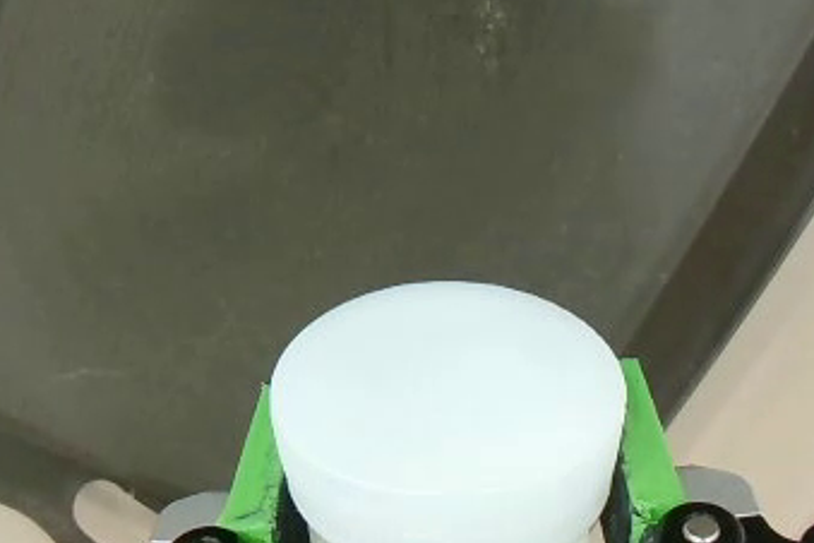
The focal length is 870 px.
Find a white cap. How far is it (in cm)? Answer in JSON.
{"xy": [445, 412], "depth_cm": 11.8}
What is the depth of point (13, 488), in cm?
31.2
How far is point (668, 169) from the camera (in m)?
0.275
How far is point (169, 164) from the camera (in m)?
0.272
